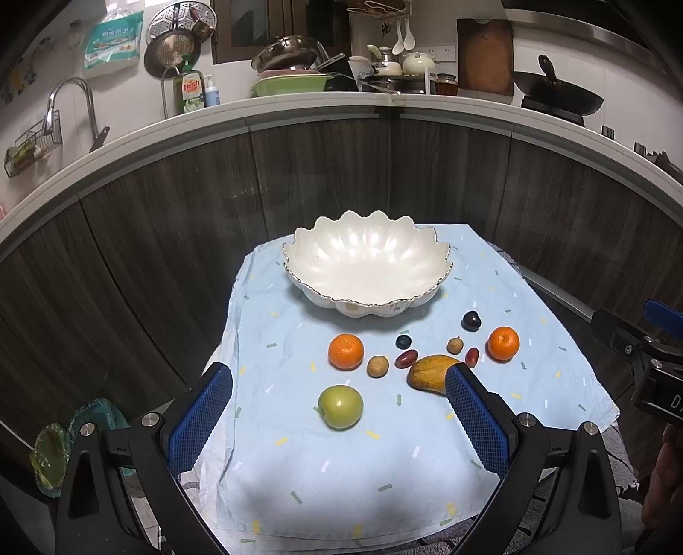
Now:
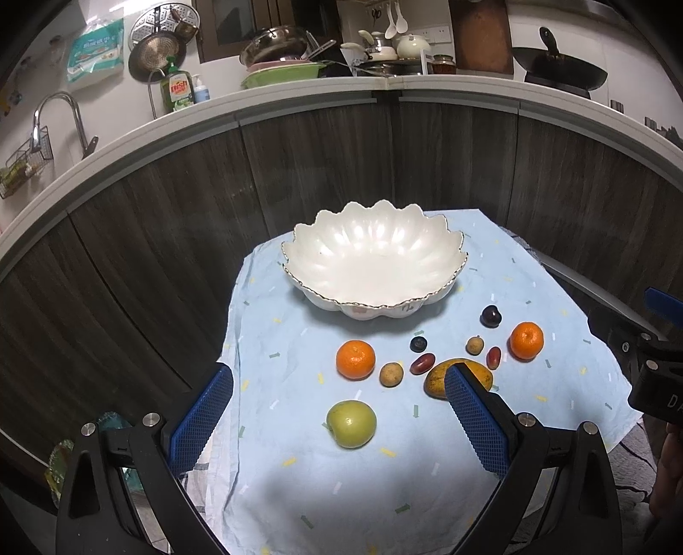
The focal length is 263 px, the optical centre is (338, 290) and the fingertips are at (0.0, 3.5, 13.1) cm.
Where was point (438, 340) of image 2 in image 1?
[422, 339]
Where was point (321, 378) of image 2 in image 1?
[313, 366]
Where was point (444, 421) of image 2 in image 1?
[424, 409]
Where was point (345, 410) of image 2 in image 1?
[336, 393]
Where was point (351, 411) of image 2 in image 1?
[341, 394]
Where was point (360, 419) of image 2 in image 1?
[349, 401]
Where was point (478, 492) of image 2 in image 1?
[456, 476]
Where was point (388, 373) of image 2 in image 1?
[375, 364]
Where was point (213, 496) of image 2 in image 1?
[208, 471]
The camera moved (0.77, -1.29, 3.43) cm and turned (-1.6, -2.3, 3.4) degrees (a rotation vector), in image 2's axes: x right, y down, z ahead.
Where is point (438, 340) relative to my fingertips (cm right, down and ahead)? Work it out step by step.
Match in image 1: (422, 339)
Lens distortion: too large to triangulate
Depth by eye ~ 31.9 cm
Right of the camera ~ 12.9 cm
Down from the camera ~ 6.5 cm
From the fingertips = (right, down, depth) - fingertips = (12.9, 6.5, 31.9) - (0.0, 3.5, 13.1) = (12.9, 3.0, 18.8) cm
Between the fingers? no
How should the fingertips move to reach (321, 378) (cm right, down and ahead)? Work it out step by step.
Match in image 1: (313, 366)
Lens distortion: small
Corrected for the turn = (313, 366) rotated by (1.6, 2.3, -3.4) degrees = (328, 359)
Parallax in y = 359 - 378 = -19 px
Pixels from centre = 359 - 290 = 69 px
Depth = (focal length * move down - pixels from centre * move ahead) / parallax = (263 * (-1.29) - 69 * 3.43) / (-19) = (-339.27 - 236.67) / (-19) = -575.94 / (-19) = 30.3 cm
Right of the camera ~ -2.1 cm
Down from the camera ~ 10.5 cm
From the fingertips = (right, down, depth) - fingertips = (-2.1, 10.5, 30.3) - (0.0, 3.5, 13.1) = (-2.1, 7.0, 17.2) cm
Between the fingers? no
